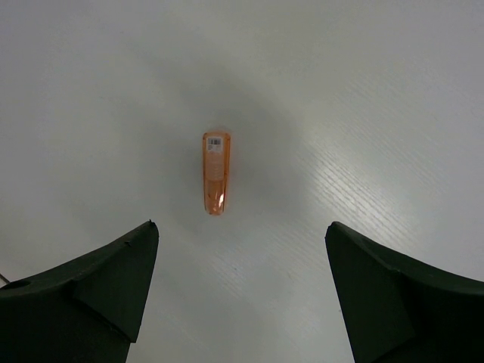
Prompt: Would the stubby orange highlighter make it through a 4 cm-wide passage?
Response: Yep.

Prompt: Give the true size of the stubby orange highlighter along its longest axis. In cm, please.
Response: 8.4 cm.

